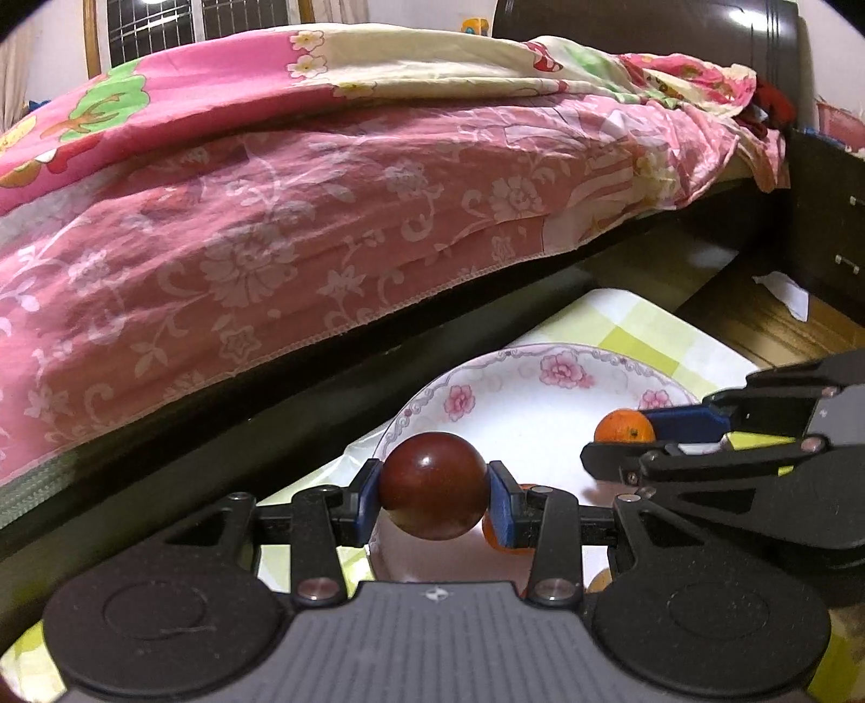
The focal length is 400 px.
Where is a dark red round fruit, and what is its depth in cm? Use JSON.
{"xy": [433, 482], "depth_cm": 12.6}
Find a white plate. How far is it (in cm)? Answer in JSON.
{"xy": [530, 406], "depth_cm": 22.7}
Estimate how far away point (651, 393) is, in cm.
20.5
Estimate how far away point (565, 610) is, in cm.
5.6
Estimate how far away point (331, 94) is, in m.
0.173
